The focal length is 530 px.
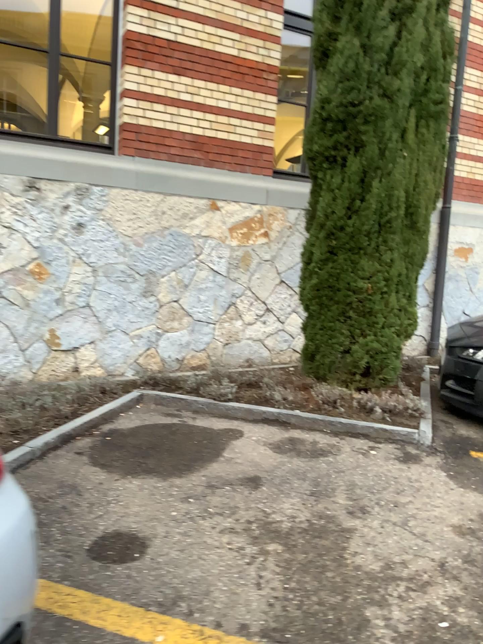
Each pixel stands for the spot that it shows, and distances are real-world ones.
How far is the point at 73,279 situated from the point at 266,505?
8.97 feet

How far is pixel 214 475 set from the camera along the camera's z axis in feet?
10.2

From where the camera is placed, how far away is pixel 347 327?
4.13 meters

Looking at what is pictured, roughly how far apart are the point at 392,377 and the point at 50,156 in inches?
132

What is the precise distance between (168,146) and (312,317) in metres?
2.10

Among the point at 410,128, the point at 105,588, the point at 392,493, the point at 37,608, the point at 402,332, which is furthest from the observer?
the point at 402,332

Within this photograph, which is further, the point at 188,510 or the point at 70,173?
the point at 70,173

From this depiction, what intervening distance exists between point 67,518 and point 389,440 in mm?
2247

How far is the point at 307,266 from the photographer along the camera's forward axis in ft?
13.9

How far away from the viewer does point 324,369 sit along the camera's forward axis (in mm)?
4289

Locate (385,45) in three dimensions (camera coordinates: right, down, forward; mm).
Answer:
(1036, -1934, 3814)

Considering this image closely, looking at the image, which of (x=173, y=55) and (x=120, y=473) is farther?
(x=173, y=55)

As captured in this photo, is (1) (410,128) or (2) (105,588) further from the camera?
(1) (410,128)

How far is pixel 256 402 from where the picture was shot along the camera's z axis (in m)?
4.41

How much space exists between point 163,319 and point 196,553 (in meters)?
2.88

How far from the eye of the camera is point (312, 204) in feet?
13.8

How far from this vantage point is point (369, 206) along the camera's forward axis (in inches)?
156

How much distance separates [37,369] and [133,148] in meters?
2.11

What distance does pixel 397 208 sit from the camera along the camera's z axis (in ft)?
13.1

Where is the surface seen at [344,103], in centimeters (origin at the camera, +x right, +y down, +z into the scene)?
(77, -157, 393)

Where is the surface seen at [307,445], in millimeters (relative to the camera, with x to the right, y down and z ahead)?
(456, 896, 3656)

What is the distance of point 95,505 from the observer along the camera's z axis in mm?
2676

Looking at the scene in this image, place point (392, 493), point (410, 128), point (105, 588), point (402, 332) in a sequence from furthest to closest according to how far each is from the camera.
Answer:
point (402, 332) > point (410, 128) > point (392, 493) > point (105, 588)
